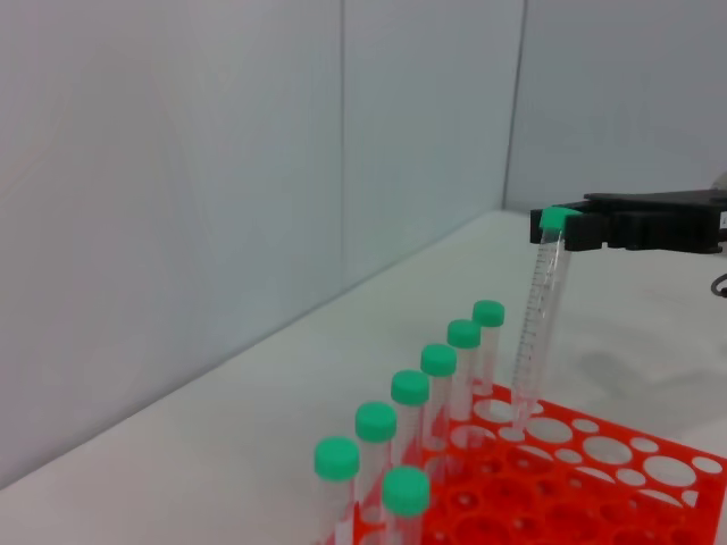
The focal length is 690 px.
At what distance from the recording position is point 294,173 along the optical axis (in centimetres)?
61.6

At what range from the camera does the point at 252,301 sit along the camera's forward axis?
0.617 metres

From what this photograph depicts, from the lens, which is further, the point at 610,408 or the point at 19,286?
the point at 610,408

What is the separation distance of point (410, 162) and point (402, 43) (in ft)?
0.430

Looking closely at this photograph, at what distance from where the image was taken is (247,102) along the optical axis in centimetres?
54.7

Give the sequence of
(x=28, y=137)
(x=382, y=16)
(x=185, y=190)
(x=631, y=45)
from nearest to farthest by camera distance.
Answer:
(x=28, y=137)
(x=185, y=190)
(x=382, y=16)
(x=631, y=45)

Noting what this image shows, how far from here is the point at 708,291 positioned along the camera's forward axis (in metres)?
0.762

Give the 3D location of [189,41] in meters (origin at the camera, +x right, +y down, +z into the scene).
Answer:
(-0.116, -0.163, 0.486)

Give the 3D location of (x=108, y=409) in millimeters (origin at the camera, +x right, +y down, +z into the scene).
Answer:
(-184, 100, 520)

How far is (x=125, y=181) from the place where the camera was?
476 mm

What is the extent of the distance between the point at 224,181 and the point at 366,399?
0.685 ft

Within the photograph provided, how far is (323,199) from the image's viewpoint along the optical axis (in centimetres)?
66.0

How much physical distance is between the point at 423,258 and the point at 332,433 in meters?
0.348

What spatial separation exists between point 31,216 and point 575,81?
69.9 cm

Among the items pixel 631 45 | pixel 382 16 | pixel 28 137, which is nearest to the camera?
pixel 28 137

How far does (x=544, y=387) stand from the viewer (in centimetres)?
58.4

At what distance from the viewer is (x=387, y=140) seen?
2.366ft

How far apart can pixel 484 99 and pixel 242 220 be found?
0.424 metres

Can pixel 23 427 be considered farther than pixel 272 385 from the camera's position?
No

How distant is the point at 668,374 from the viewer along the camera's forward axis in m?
0.610

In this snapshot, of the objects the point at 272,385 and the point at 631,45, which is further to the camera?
the point at 631,45

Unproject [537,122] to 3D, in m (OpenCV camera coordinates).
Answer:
(0.245, -0.206, 0.934)

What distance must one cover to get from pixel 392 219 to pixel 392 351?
19.5 cm
